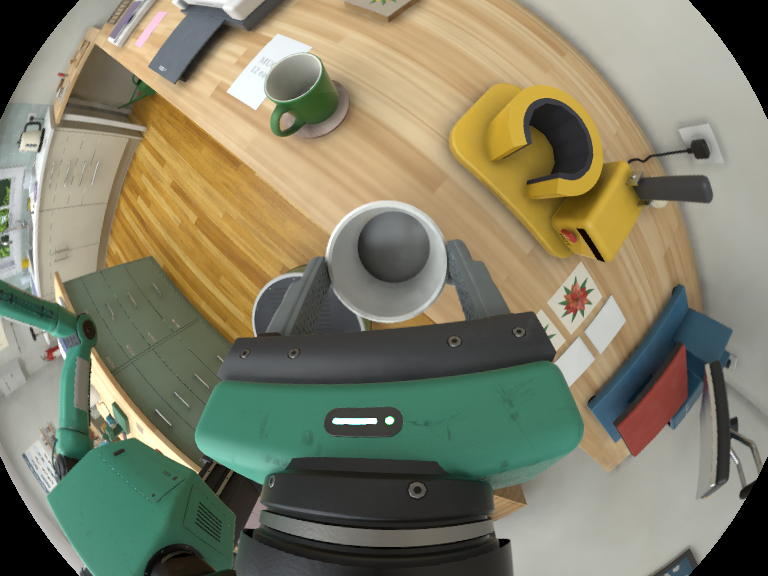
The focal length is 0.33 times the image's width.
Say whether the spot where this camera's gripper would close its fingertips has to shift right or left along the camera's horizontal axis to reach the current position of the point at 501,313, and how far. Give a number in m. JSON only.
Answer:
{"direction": "right", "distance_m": 0.045}

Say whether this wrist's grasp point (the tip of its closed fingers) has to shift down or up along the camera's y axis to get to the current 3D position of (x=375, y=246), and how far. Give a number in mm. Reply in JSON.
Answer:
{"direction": "up", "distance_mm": 23}

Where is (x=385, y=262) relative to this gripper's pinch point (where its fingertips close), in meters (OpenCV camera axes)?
(0.000, -0.008, 0.087)

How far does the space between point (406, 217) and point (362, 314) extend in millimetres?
116

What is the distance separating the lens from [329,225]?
1.201 feet

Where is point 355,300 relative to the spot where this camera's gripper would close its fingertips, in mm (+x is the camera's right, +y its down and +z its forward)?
(-22, 27, 14)

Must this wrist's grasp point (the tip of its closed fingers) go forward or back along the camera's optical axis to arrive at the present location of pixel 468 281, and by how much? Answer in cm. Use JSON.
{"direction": "back", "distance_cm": 4.9}

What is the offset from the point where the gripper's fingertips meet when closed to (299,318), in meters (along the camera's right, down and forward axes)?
(-0.042, 0.032, -0.048)

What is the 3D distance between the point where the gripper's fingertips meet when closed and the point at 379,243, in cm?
8.7

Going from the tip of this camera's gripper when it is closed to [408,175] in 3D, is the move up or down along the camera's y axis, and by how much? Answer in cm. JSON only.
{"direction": "up", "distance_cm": 14.4}

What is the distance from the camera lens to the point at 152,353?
0.946 m

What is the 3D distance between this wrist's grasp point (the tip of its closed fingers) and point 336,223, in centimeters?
22.7

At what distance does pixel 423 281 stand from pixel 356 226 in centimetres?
7.2

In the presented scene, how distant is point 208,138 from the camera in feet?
3.691

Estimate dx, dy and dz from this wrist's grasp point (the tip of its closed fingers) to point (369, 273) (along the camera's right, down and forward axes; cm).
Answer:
(-1.7, 0.3, 9.1)

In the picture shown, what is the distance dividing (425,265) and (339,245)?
10.2cm

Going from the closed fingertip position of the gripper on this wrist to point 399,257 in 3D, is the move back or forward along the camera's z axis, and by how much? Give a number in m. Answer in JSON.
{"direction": "forward", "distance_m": 0.084}

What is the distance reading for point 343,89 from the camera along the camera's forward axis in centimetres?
29.9

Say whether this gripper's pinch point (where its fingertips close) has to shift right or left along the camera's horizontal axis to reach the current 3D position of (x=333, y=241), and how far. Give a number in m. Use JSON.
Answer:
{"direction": "left", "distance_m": 0.034}

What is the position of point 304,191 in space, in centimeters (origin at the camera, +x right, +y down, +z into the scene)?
(-12.2, -14.7, 35.4)
